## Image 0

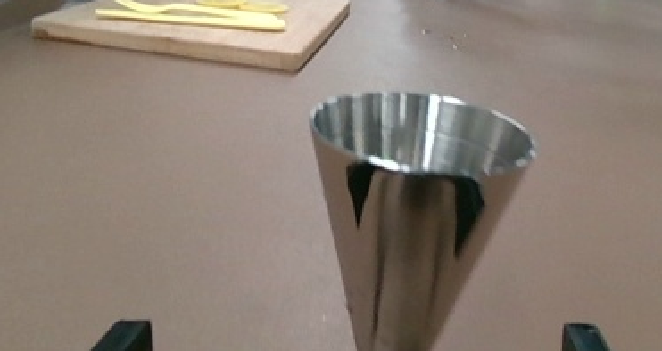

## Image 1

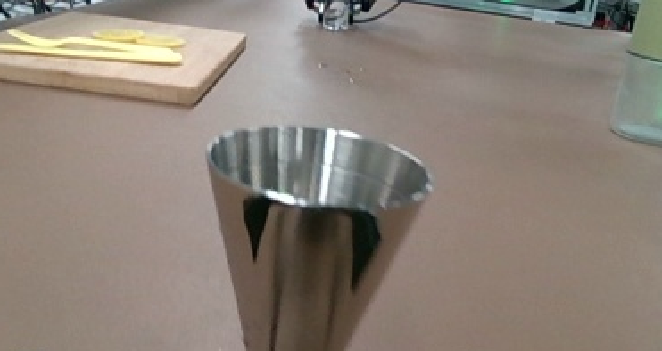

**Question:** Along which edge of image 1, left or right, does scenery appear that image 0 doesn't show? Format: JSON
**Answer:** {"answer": "right"}

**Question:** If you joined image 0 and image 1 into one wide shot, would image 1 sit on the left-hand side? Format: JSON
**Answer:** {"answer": "no"}

